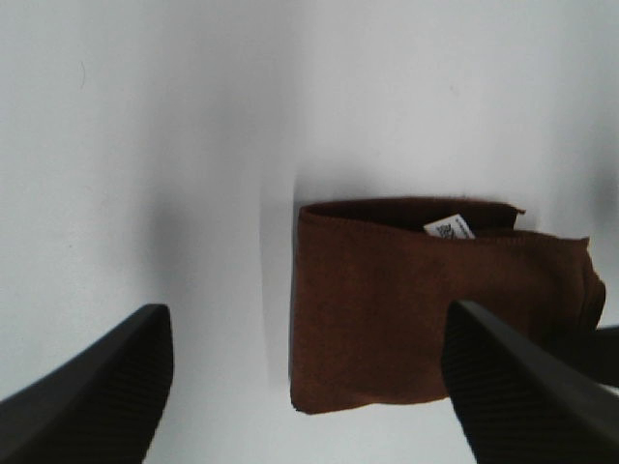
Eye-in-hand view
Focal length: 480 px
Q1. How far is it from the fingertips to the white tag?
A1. 18.3 cm

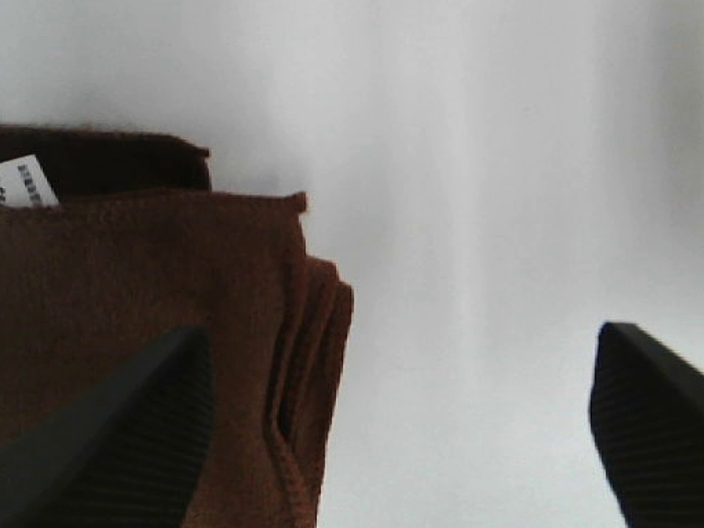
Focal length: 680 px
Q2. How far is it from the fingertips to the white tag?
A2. 11.7 cm

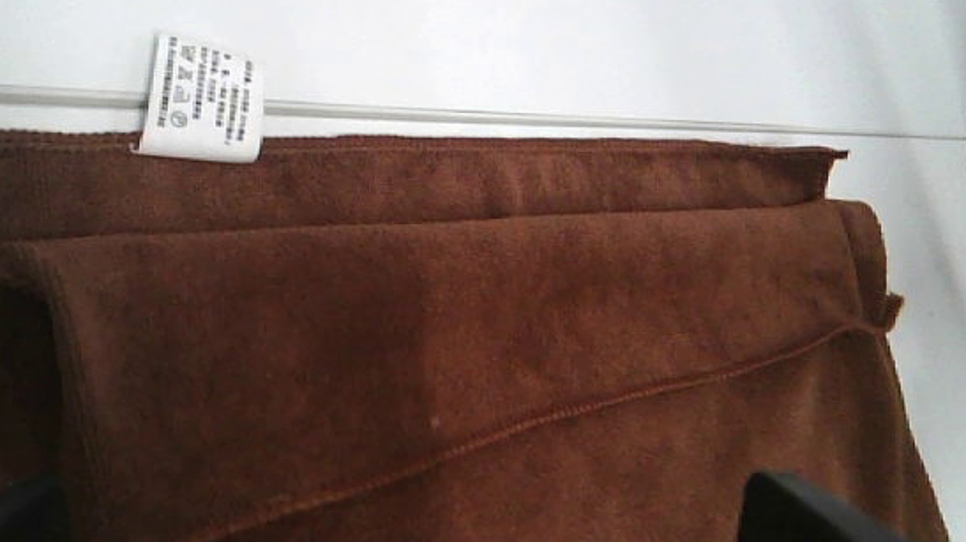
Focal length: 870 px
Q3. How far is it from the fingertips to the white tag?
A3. 13.1 cm

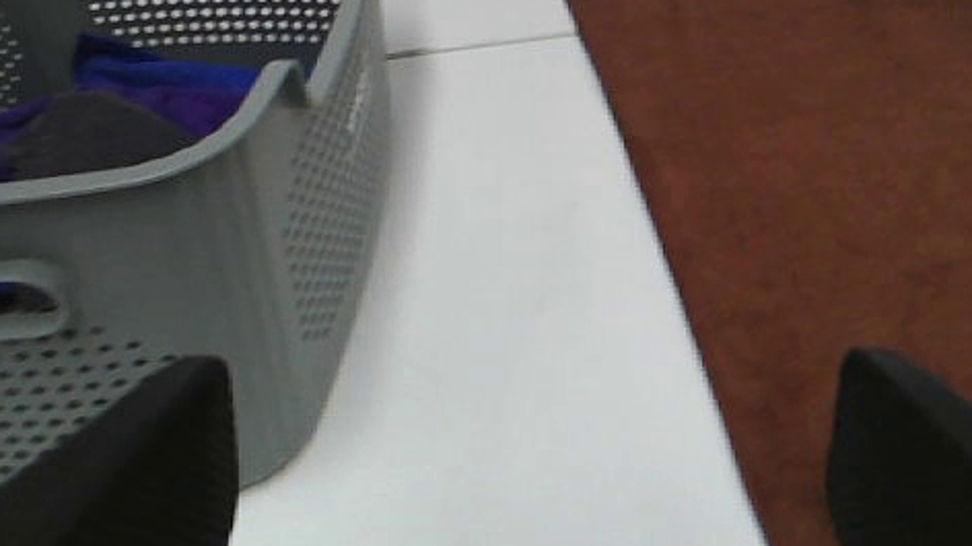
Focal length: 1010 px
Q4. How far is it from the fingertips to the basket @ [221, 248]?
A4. 27.7 cm

